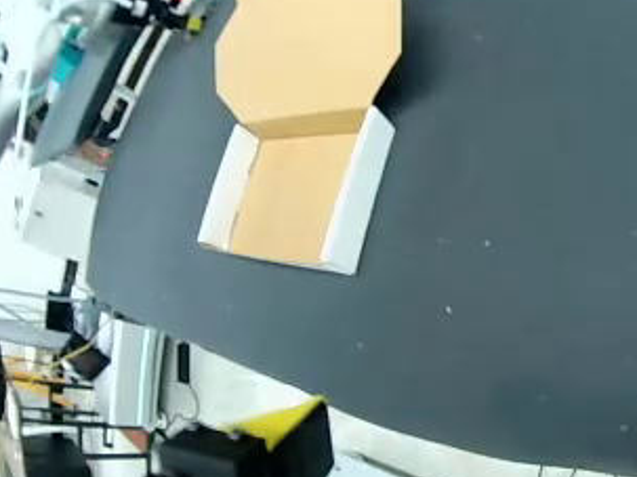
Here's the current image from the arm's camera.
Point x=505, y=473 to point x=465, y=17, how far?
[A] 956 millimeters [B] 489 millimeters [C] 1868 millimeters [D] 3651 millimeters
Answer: A
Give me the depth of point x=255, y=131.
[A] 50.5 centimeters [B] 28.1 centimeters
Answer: A
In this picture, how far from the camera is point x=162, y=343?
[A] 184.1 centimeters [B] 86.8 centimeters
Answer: A
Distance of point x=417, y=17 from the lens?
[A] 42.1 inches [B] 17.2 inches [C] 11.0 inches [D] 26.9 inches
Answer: B
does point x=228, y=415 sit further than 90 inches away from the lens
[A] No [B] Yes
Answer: A
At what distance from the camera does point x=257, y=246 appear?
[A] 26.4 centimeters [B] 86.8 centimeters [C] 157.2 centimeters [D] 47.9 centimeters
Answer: D
